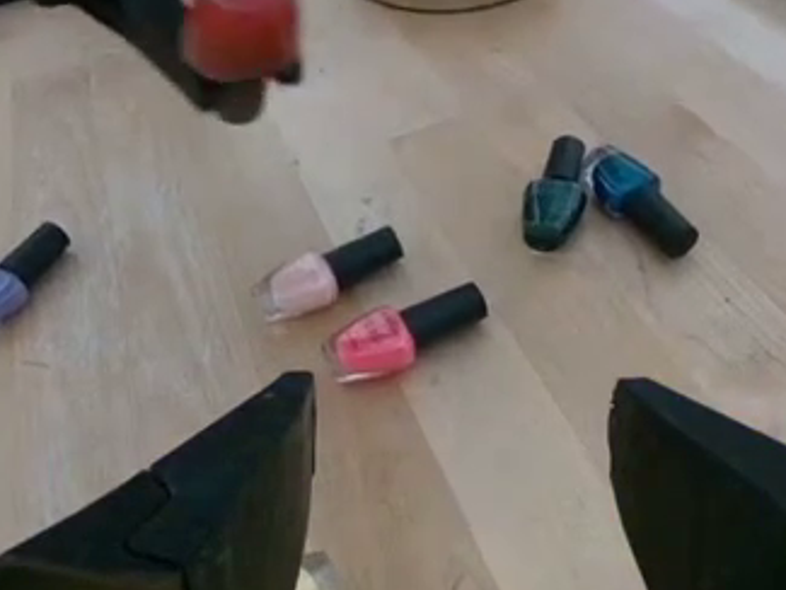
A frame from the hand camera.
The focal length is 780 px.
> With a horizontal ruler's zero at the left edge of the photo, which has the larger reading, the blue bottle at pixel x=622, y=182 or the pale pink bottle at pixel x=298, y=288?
The blue bottle.
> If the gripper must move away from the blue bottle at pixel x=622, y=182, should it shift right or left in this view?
Left.
